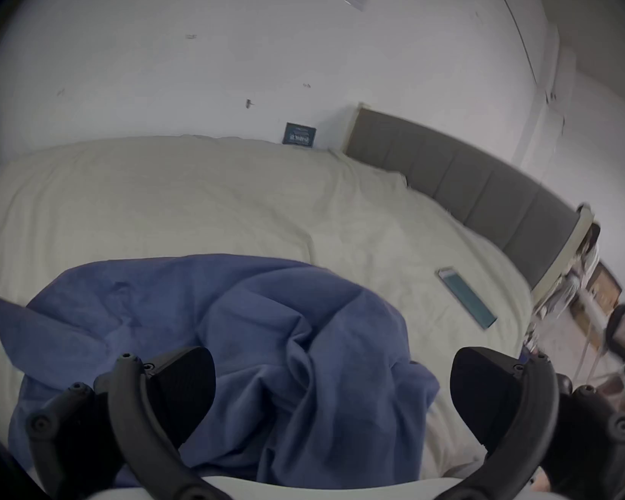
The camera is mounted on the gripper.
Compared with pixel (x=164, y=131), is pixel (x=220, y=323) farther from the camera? No
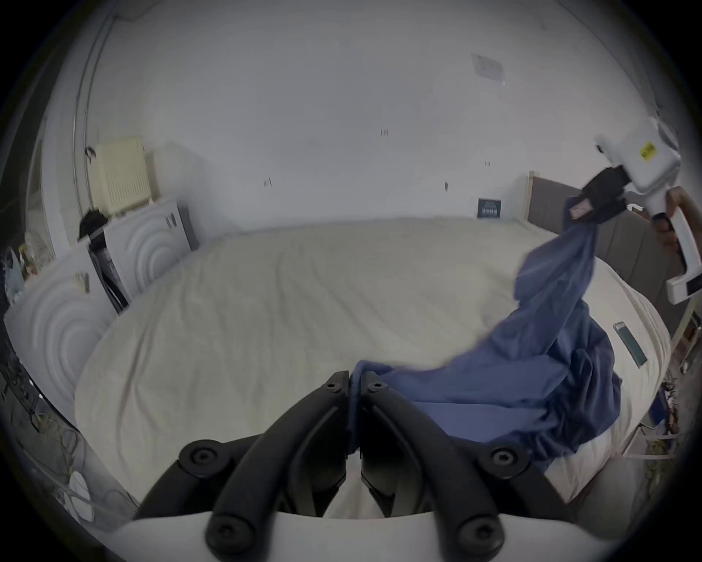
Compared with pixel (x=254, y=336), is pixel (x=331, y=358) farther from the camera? No
